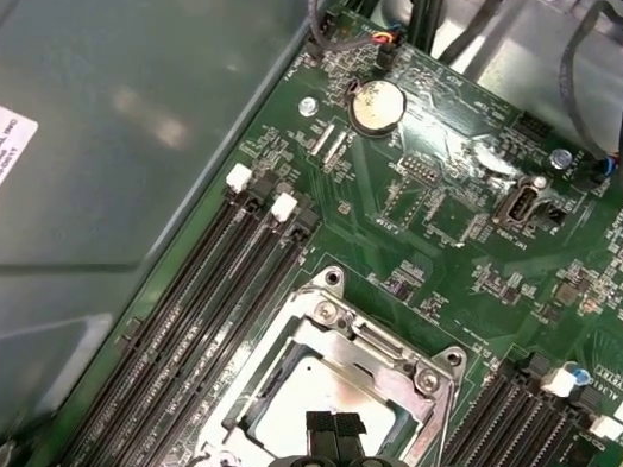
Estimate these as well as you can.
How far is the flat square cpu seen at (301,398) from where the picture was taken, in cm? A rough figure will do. about 18 centimetres
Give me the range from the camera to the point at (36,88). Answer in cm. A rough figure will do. about 9 centimetres
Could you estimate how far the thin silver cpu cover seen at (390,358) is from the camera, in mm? about 177 millimetres
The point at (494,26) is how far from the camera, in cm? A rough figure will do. about 20 centimetres
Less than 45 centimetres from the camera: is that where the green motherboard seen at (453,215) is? yes
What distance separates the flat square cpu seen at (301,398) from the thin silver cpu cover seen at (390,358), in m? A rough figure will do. about 0.04 metres
